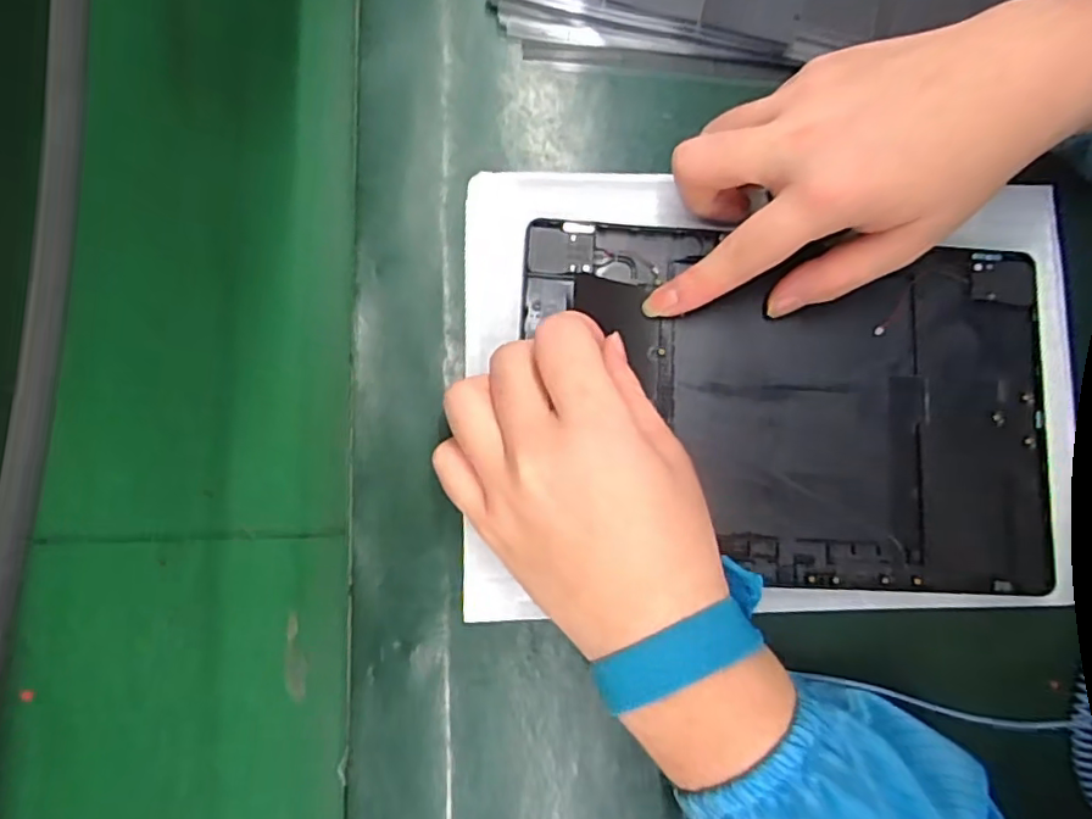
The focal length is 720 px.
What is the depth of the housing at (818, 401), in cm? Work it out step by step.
Edges: (518, 331), (1039, 364)
Real size ≈ 23.1 cm
Size in pixels = √((1039 − 518)² + (364 − 331)²) = 522 px
Depth = focal length × real size ÷ size in pixels = 720 × 23.1 ÷ 522 = 31.9 cm
